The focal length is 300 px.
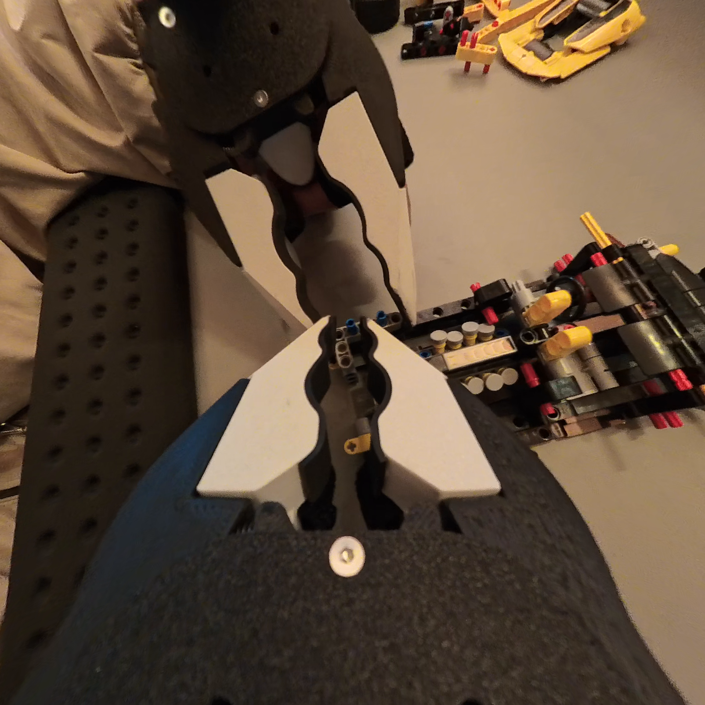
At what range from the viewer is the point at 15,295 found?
8.29 inches

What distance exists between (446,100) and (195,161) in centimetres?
22.7

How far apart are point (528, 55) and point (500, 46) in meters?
0.03

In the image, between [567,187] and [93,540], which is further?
[567,187]

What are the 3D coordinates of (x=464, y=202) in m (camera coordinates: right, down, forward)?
(0.081, -0.109, 0.214)

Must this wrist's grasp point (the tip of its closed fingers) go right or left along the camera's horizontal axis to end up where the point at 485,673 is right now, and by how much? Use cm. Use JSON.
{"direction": "right", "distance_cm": 1.8}

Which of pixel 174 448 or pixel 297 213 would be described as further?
pixel 297 213

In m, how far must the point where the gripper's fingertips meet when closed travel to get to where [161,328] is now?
0.13

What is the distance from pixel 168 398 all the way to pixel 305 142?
6.25 inches

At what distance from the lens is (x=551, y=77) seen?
0.765 ft

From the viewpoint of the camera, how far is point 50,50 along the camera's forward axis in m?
0.17

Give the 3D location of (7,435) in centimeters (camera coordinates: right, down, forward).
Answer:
(-25.5, 6.1, 21.9)

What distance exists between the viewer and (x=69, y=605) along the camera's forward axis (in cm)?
14.3

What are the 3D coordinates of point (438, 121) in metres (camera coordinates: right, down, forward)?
(0.070, -0.188, 0.241)

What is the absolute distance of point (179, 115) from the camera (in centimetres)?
12.1

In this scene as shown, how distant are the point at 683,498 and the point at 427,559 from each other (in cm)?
18.2

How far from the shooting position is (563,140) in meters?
0.22

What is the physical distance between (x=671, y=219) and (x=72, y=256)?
407 mm

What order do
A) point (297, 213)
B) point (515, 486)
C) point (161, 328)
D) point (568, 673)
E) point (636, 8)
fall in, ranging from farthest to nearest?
point (636, 8), point (161, 328), point (297, 213), point (515, 486), point (568, 673)

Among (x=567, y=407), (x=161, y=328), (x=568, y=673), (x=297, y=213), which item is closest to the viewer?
(x=568, y=673)

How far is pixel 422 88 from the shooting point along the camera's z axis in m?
0.25

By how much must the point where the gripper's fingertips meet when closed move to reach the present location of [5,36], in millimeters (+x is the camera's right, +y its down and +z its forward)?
(-196, -164, 16)

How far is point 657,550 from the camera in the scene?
5.51 inches

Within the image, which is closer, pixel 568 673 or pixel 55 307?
pixel 568 673

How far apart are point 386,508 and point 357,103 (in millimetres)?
189

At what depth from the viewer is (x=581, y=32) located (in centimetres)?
23.3

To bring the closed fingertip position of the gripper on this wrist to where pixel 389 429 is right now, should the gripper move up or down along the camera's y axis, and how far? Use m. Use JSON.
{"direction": "down", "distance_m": 0.035}
